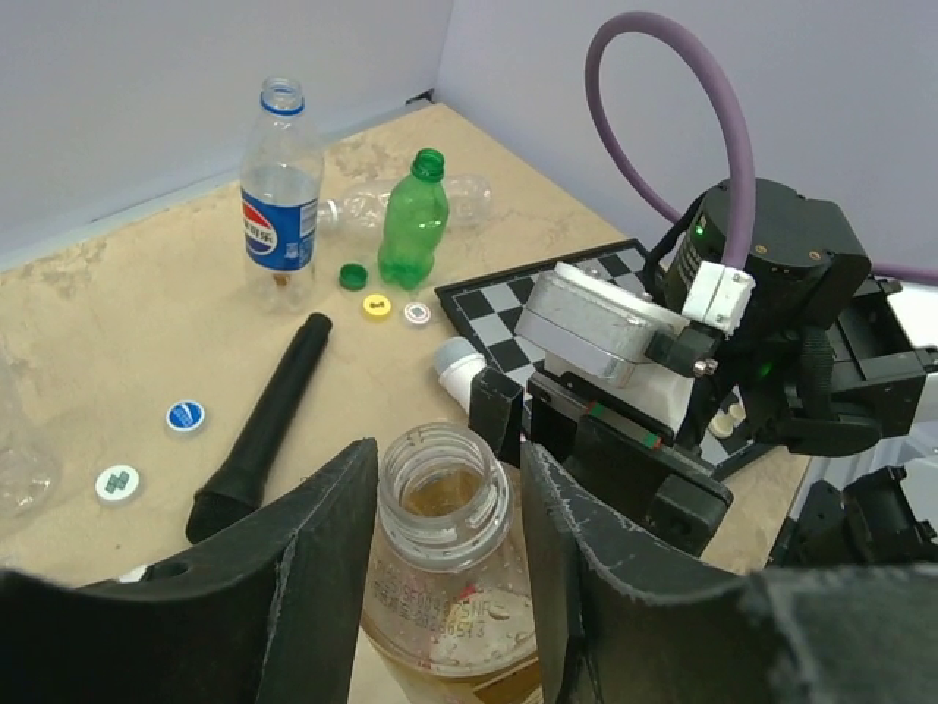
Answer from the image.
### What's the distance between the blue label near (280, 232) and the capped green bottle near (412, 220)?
128 millimeters

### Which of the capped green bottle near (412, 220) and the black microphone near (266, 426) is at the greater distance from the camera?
the capped green bottle

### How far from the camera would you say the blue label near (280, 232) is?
482 millimeters

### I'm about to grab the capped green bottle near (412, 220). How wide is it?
60 millimeters

